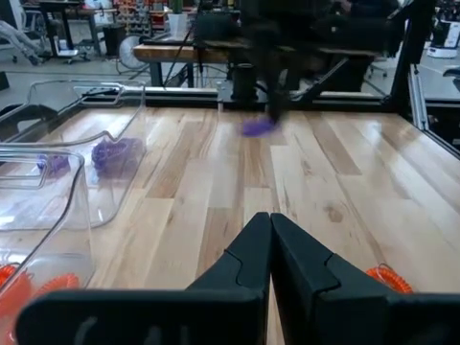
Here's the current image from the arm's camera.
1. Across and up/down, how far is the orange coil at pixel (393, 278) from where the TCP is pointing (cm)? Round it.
11cm to the right, 11cm down.
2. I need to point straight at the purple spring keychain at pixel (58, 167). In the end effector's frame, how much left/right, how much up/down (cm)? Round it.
18cm to the left, 3cm down.
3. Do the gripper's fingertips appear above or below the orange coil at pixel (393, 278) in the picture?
Above.
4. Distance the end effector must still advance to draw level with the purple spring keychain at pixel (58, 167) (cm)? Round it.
16cm.
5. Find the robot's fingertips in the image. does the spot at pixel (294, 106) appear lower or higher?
Higher.
